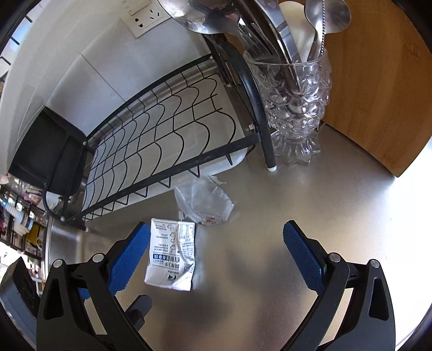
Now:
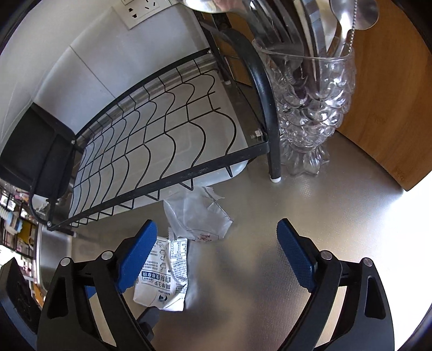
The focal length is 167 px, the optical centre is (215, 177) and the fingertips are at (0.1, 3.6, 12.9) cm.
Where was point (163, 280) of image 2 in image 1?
[172, 260]
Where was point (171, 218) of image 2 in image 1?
[181, 202]
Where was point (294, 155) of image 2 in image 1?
[287, 147]
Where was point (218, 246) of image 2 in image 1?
[222, 229]
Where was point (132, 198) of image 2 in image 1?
[147, 185]
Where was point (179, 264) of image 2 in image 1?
[187, 245]
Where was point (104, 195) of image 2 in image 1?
[118, 188]
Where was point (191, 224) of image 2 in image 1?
[198, 208]
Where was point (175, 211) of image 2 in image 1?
[185, 196]
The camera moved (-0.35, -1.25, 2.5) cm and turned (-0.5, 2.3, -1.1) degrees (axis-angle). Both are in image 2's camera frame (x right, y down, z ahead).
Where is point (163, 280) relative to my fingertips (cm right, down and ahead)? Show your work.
Match in image 1: (172, 260)
Lens distortion: too large to triangulate
Depth ≈ 13.6 cm
Right of the camera ≈ -5.2 cm
Down from the camera ≈ 10.2 cm
From the fingertips = (right, down, depth) - fingertips = (-5.2, 10.2, 13.6) - (0.1, 3.6, 12.9) = (-5.3, 6.6, 0.7) cm
Between the fingers? no
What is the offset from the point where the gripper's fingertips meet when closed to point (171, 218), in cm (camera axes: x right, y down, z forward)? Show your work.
Match in image 1: (181, 202)
Lens distortion: too large to triangulate
Depth ≈ 14.2 cm
Right of the camera ≈ -4.0 cm
Down from the camera ≈ 3.7 cm
From the fingertips = (right, down, depth) - fingertips = (-4.0, 3.7, 14.2) - (0.1, 3.6, 12.9) = (-4.1, 0.1, 1.3) cm
Between the fingers? maybe
